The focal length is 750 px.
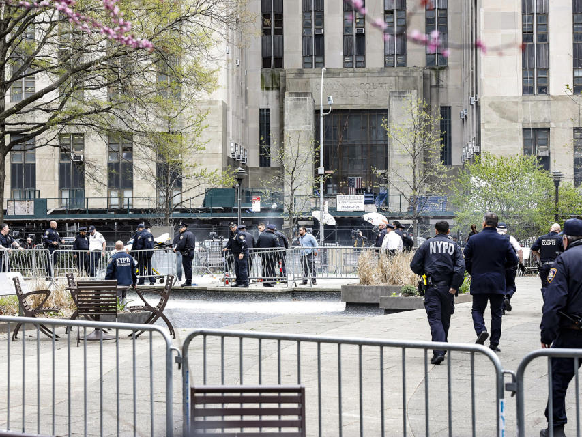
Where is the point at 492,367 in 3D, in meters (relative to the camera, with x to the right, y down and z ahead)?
(1.40, 1.04, 5.22)

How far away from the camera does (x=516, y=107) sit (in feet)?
178

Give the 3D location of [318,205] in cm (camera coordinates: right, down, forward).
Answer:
(191, -88, 5263)

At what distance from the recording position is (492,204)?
41208mm

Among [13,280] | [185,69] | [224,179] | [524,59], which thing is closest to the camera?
[13,280]

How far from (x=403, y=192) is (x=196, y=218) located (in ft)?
49.0

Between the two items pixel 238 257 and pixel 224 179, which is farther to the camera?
pixel 224 179

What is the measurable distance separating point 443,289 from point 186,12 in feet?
45.8

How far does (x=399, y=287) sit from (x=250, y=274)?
5214 millimetres

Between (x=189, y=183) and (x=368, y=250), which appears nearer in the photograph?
(x=368, y=250)

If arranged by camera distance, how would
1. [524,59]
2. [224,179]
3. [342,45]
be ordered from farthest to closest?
[342,45] → [524,59] → [224,179]

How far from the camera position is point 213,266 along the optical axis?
23502 mm

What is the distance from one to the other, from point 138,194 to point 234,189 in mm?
6948

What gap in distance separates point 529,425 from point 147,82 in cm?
1783

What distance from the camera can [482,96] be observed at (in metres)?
54.0

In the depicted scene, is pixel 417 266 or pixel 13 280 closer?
pixel 417 266

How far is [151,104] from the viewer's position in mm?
22080

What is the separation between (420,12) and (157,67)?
141ft

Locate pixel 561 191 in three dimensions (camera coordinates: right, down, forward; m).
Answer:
(15.11, -1.50, 41.79)

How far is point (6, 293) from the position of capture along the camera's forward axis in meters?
12.6

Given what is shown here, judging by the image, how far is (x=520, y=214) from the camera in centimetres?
4012

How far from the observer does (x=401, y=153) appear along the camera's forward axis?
170 feet

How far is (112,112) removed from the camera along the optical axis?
23.3m
